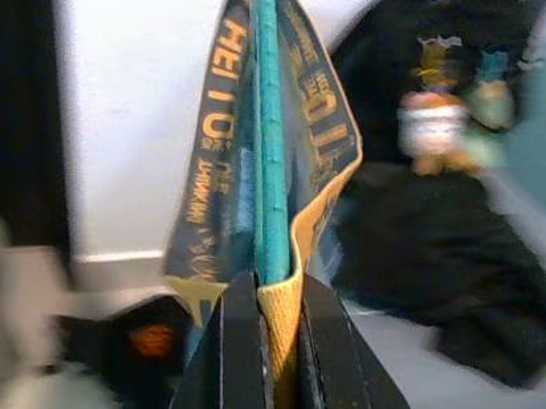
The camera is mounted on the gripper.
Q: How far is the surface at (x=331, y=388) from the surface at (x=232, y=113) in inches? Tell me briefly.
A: Around 4.0 inches, point to point.
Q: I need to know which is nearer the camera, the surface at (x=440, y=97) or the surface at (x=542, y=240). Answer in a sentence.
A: That's the surface at (x=440, y=97).
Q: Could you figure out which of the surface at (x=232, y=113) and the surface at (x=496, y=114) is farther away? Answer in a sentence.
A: That would be the surface at (x=496, y=114).
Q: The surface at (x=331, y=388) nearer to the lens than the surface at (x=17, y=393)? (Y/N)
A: Y
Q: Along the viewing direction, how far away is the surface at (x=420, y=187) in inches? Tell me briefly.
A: Somewhere near 30.9 inches.
